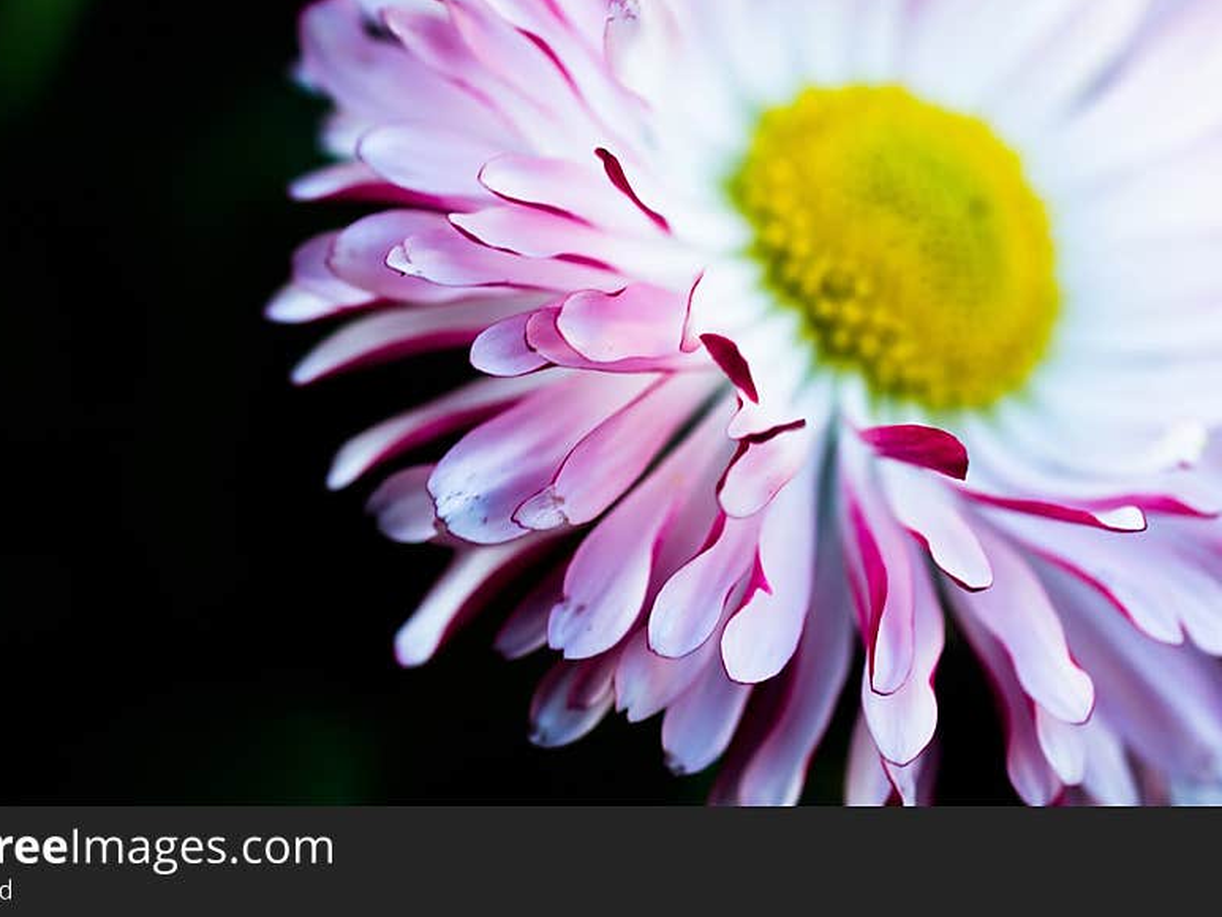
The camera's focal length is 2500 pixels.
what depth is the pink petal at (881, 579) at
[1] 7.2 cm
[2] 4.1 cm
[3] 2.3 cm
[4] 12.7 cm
1
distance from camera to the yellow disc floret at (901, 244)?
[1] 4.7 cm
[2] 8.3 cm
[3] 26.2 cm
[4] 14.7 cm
2
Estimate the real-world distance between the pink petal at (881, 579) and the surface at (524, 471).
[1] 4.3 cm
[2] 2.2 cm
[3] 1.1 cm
3
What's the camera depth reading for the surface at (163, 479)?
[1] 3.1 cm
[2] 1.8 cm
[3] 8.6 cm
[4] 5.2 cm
3
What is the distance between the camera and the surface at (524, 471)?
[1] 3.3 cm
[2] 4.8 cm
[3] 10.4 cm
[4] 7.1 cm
4
